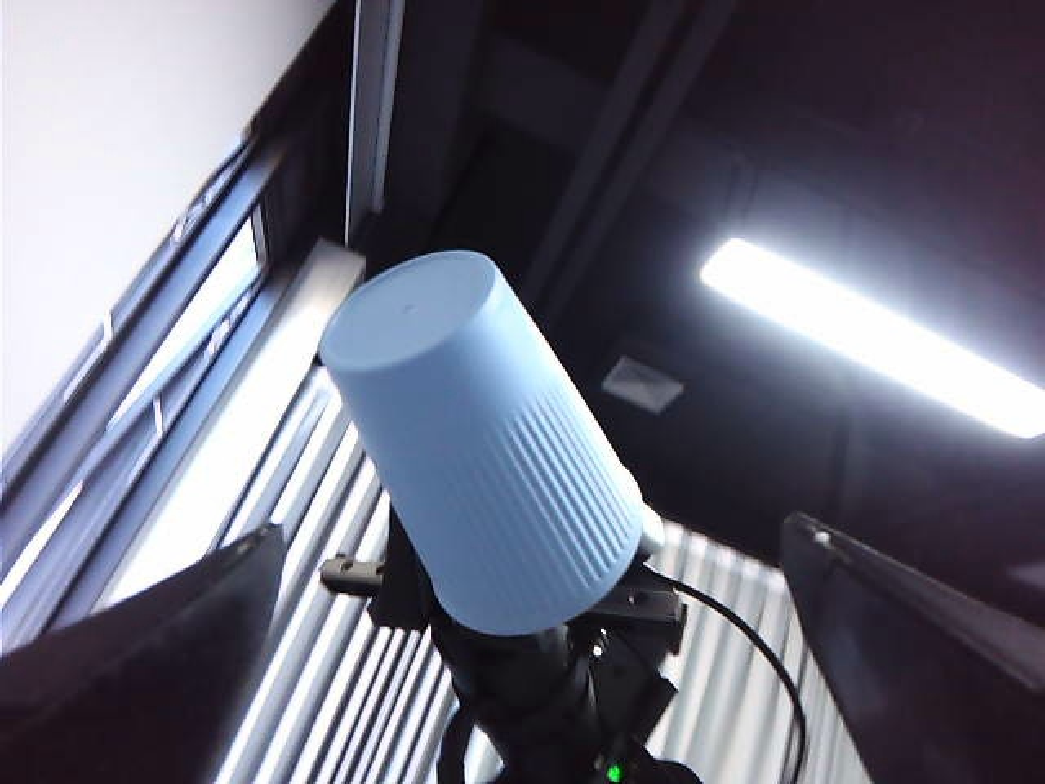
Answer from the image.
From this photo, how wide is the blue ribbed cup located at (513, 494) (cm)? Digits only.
6.6
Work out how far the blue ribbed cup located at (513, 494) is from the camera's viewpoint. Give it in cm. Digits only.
22.0
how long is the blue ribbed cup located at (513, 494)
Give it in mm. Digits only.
129
